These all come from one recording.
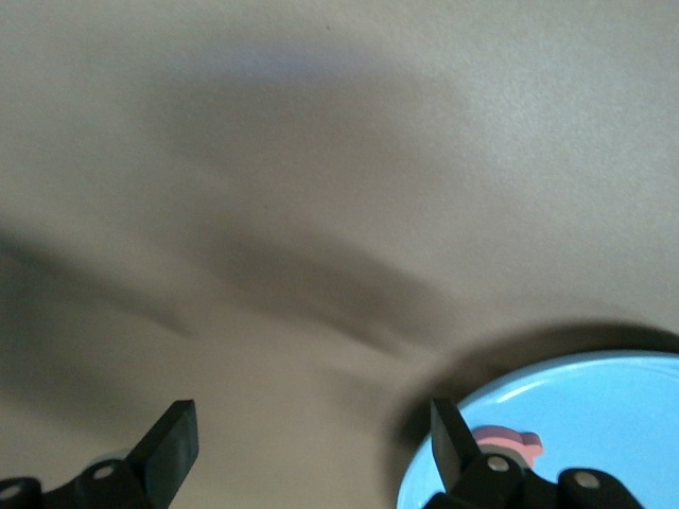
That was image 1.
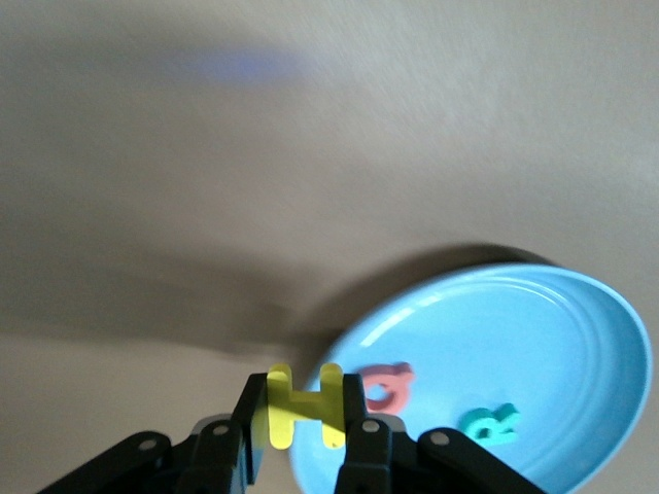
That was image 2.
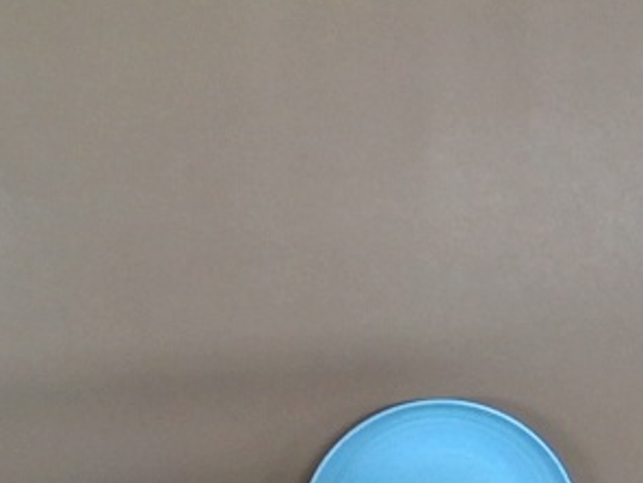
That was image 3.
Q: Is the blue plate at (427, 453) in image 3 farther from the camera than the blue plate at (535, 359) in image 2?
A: yes
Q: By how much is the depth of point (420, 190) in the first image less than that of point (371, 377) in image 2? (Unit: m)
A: 0.032 metres
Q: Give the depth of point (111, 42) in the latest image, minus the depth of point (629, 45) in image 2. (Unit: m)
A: 0.460 metres
